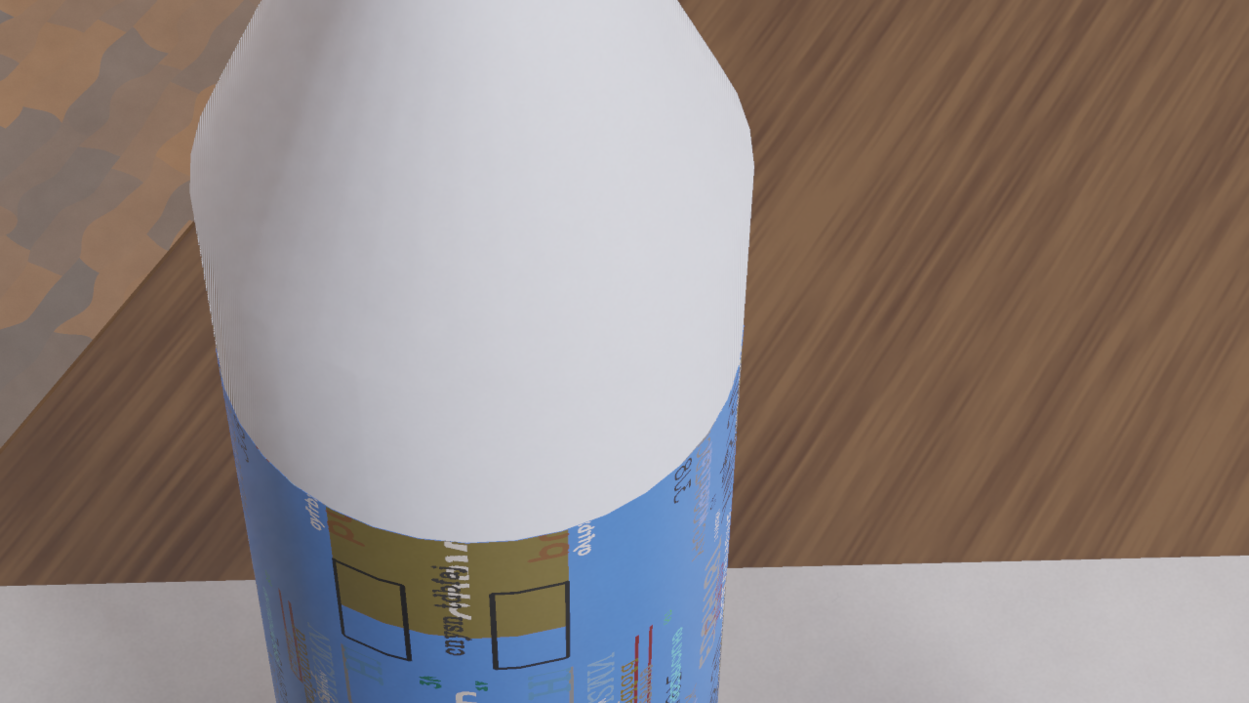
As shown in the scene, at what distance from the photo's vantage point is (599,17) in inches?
14.34

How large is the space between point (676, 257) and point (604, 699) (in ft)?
0.313

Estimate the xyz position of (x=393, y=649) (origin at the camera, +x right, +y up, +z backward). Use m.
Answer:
(-0.034, -0.044, -0.437)

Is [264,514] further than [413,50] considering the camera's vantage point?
Yes

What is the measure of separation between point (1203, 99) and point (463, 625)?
0.291m

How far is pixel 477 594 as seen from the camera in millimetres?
421

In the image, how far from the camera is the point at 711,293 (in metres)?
0.394

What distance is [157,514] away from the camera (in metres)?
0.591

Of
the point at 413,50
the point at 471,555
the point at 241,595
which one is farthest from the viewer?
the point at 241,595

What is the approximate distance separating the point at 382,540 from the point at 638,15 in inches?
3.43

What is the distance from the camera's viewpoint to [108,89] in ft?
6.226

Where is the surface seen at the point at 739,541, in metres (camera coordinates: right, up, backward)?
(0.023, -0.037, -0.589)

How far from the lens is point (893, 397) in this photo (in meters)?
0.610

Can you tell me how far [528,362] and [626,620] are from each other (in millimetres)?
72

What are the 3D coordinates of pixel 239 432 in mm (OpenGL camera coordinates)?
(-55, -11, -424)

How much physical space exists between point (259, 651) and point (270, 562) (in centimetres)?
13.0

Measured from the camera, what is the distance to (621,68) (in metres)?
0.369

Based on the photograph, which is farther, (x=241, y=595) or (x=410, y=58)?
(x=241, y=595)

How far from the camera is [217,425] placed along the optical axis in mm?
604

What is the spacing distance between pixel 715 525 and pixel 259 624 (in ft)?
0.509

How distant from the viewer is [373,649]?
0.440m

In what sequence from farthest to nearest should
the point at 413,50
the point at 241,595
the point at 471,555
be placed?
the point at 241,595 → the point at 471,555 → the point at 413,50
